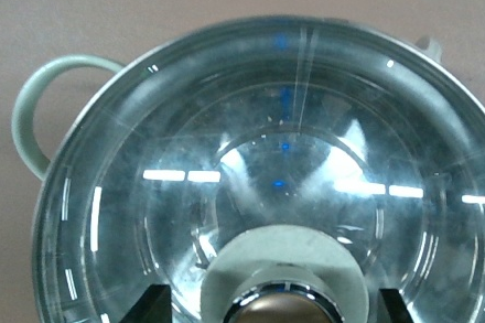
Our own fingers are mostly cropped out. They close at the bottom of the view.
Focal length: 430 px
To point right at the lid located at column 195, row 179, I need to shift 5.5 centimeters left and 3.9 centimeters up.
Along the tool axis, the lid located at column 195, row 179 sits beyond the tool tip by 10.2 centimeters.
